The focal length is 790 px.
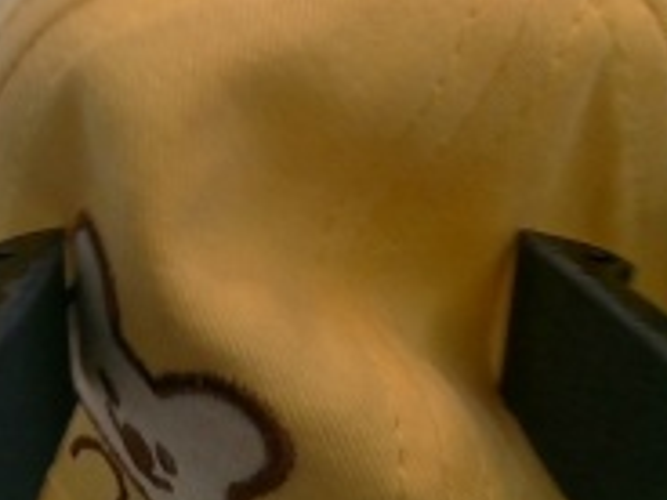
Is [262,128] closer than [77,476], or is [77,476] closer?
[262,128]

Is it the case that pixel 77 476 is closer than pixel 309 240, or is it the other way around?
pixel 309 240

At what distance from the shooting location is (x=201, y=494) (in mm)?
90

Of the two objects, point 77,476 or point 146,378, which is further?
point 77,476

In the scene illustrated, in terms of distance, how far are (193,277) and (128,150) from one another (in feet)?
0.048

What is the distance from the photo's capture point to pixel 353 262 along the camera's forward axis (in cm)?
8.9

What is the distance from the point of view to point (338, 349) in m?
0.086

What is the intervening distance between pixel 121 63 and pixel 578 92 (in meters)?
0.048

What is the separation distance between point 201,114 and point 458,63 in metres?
0.027

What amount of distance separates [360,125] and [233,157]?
14 mm

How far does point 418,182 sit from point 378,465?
0.100 ft

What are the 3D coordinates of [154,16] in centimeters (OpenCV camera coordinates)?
(-1.9, -2.4, 7.9)

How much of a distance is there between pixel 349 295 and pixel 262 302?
0.011 meters

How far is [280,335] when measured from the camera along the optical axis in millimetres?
83

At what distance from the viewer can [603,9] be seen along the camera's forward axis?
0.279ft

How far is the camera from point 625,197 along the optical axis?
95 mm

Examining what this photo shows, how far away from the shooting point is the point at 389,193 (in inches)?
3.46

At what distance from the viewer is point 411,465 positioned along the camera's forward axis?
0.085m

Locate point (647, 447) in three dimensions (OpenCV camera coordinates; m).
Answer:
(0.028, 0.018, 0.076)

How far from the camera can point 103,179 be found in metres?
0.082

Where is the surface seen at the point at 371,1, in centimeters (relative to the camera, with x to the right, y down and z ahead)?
(0.3, -2.5, 8.0)
